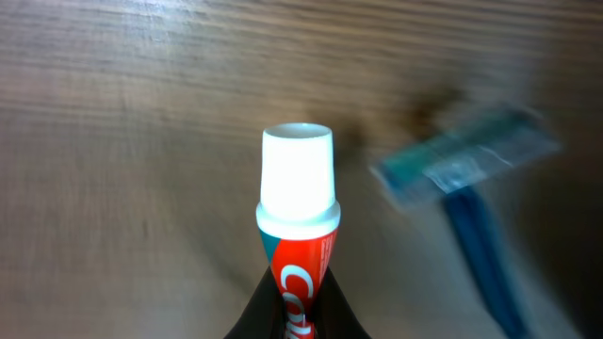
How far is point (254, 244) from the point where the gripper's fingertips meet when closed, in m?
0.03

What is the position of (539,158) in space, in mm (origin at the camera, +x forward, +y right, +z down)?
(104, 82, -4)

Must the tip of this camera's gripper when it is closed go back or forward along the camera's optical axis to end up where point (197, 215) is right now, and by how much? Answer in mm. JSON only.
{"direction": "forward", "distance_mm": 22}

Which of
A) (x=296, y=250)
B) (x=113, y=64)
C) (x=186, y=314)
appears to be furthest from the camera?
(x=186, y=314)

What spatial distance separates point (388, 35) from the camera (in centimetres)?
8.7

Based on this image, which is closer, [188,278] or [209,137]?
[209,137]

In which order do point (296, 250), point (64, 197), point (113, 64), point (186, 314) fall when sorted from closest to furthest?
point (296, 250), point (113, 64), point (64, 197), point (186, 314)

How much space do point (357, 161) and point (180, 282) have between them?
0.09 metres

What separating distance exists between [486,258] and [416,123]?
2.53 inches

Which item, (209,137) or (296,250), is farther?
(209,137)

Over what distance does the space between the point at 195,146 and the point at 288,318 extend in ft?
0.20

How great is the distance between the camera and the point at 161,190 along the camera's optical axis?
0.11 metres

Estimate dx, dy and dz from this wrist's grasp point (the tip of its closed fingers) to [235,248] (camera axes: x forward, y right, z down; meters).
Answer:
(0.029, -0.026, -0.002)

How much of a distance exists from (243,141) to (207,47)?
0.101ft

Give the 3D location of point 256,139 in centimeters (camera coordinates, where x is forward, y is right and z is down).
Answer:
(10.2, -1.5, -1.0)

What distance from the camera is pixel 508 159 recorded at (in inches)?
4.12

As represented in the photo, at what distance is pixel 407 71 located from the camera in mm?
92

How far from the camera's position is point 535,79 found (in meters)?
0.09

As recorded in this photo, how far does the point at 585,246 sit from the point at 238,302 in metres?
0.15

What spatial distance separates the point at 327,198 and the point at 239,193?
0.05 metres

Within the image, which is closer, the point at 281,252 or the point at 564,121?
the point at 281,252

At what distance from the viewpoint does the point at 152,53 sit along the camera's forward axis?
0.09 m

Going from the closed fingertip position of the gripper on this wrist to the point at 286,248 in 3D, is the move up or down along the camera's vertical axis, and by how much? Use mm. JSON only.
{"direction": "up", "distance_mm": 17}

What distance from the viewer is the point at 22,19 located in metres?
0.09

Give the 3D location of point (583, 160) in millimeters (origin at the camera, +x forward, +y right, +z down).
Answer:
(104, 97, -3)

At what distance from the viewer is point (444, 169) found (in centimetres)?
8.7

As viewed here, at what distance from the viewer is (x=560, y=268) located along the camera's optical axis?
0.420 feet
